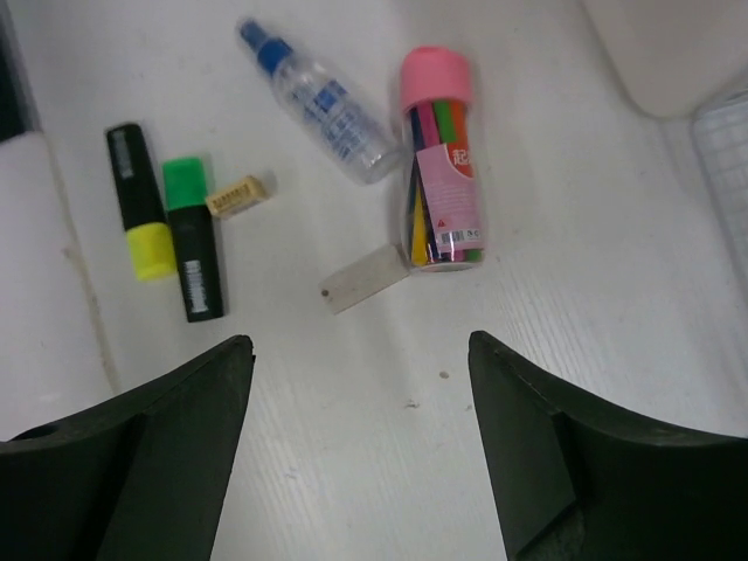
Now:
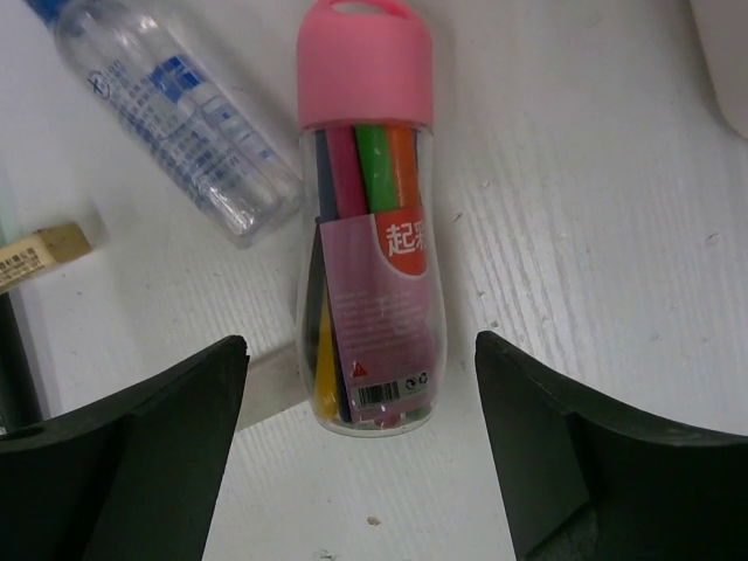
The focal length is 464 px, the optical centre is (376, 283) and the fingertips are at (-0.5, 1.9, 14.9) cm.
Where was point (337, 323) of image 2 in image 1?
[428, 198]
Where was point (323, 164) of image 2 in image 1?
[416, 123]
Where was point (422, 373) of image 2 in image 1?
[476, 230]
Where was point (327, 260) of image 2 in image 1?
[421, 168]
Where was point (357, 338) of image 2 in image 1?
[439, 206]
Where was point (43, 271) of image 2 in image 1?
[242, 207]
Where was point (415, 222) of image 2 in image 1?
[466, 150]
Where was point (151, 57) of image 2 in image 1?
[319, 85]
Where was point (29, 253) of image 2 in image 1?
[244, 187]
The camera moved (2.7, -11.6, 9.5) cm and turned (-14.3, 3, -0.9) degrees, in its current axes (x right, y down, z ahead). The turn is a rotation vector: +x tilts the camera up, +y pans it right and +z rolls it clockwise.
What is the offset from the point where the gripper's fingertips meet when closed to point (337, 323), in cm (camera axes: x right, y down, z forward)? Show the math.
In image 1: (428, 198)
Lens distortion: small
Without the rotation = (428, 198) rotated by (14.3, -3, 0.9) degrees = (409, 71)
Disparity in y = 71 - 323 = -252 px
Pixels from centre = 71 - 283 = -212 px
Depth = (focal length · move down - pixels from centre · move ahead) / disparity = (464 · (-11.6) - (-212) · 9.5) / (-252) = (-5382.4 - (-2014)) / (-252) = -3368.4 / (-252) = 13.4 cm
Right of the camera = (x - centre x) · depth / focal length = (337 - 376) · 13.4 / 464 = -1.1 cm
Down from the camera = (y - centre y) · depth / focal length = (323 - 283) · 13.4 / 464 = 1.2 cm
Offset = (right, down, depth) - fingertips = (-1.1, 1.2, 13.4) - (-0.5, 1.9, 14.9) = (-0.6, -0.7, -1.5) cm
If I closed now, would that point be between the fingertips? maybe
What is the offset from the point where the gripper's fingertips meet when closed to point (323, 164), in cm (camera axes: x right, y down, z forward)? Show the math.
In image 1: (416, 123)
Lens distortion: small
Without the rotation = (416, 123) rotated by (14.3, -3, 0.9) degrees = (399, -21)
Disparity in y = -21 - 164 = -185 px
Pixels from centre = -21 - 283 = -304 px
Depth = (focal length · move down - pixels from centre · move ahead) / disparity = (464 · (-11.6) - (-304) · 9.5) / (-185) = (-5382.4 - (-2888)) / (-185) = -2494.4 / (-185) = 13.5 cm
Right of the camera = (x - centre x) · depth / focal length = (323 - 376) · 13.5 / 464 = -1.5 cm
Down from the camera = (y - centre y) · depth / focal length = (164 - 283) · 13.5 / 464 = -3.5 cm
Offset = (right, down, depth) - fingertips = (-1.5, -3.5, 13.5) - (-0.5, 1.9, 14.9) = (-1.0, -5.4, -1.4) cm
If I closed now, would that point be between the fingertips? no
